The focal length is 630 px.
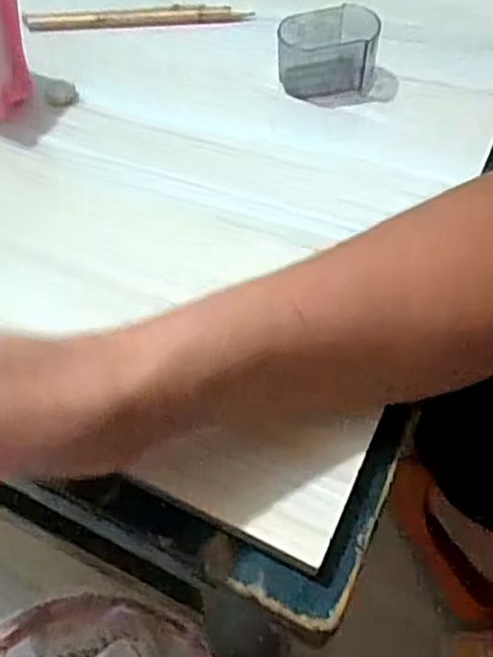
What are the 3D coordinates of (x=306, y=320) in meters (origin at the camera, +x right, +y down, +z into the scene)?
(0.019, -0.002, 0.220)

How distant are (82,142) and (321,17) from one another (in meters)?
0.161

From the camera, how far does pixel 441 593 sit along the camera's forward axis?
0.726 meters

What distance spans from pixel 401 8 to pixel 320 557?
1.286 ft

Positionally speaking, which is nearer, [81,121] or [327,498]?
[327,498]

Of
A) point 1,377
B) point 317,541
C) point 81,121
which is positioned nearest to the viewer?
point 1,377

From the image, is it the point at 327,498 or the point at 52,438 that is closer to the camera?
the point at 52,438

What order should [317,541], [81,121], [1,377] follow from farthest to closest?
1. [81,121]
2. [317,541]
3. [1,377]

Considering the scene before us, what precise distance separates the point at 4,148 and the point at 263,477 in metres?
0.252

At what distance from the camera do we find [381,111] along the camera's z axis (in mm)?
395

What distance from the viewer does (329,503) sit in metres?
0.240

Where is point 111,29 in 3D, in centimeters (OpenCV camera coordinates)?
(-9.8, -21.2, 44.8)

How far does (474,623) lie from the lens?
0.683 meters

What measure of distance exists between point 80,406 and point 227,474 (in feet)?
0.281

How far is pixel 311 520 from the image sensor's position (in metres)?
0.236

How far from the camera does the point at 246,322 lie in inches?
8.26

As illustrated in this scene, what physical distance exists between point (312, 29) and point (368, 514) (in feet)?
0.941

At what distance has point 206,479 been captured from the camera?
243 millimetres

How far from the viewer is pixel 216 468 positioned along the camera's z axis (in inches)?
9.68

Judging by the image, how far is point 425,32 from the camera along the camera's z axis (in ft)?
1.467

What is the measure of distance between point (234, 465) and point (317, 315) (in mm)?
69

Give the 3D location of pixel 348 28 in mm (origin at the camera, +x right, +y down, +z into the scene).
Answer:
(58, -178, 392)
